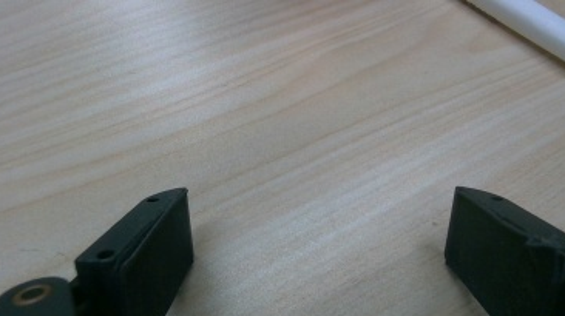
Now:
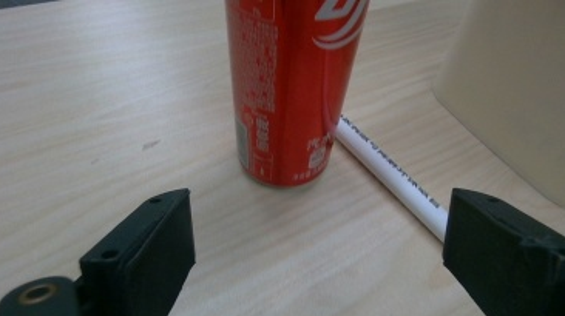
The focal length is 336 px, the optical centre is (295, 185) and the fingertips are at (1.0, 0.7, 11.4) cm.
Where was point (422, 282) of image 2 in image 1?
[460, 46]
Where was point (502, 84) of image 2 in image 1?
out of view
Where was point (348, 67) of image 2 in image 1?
out of view
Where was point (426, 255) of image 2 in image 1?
[468, 26]
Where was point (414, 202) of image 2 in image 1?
out of view
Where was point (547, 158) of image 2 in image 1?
out of view
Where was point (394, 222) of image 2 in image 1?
[429, 1]
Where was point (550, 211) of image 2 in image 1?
out of view
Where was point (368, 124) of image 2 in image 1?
out of view
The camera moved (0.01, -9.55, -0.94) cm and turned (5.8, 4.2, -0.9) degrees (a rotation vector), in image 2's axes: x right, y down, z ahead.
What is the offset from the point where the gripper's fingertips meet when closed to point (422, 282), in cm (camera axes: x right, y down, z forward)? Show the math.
Same point in image 1: (460, 46)
Lens distortion: small
Corrected for the turn = (460, 46) rotated by (-5.8, -4.2, 0.9) degrees = (427, 90)
Shift in y = 90 - 282 = -192 px
Pixels from centre = 90 - 185 = -95 px
Depth = (focal length * move down - pixels from centre * move ahead) / shift = (336 * (-9.55) - (-95) * (-0.94)) / (-192) = (-3208.8 - 89.3) / (-192) = -3298.1 / (-192) = 17.2 cm
Right of the camera = (x - centre x) * depth / focal length = (422 - 295) * 17.2 / 336 = 6.5 cm
Down from the camera = (y - centre y) * depth / focal length = (282 - 185) * 17.2 / 336 = 5.0 cm
From the fingertips = (right, down, depth) - fingertips = (6.5, 5.0, 17.2) - (1.0, 0.7, 11.4) = (5.5, 4.3, 5.8) cm
Is that point where the fingertips would close? no
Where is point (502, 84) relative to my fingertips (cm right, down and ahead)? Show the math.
Same point in image 1: out of view, so can't triangulate
Depth by eye ≈ 20.5 cm
Right of the camera ≈ 12.8 cm
Down from the camera ≈ -6.3 cm
From the fingertips = (right, down, depth) - fingertips = (12.8, -6.3, 20.5) - (1.0, 0.7, 11.4) = (11.8, -7.0, 9.1) cm
Is that point where the fingertips would close? no
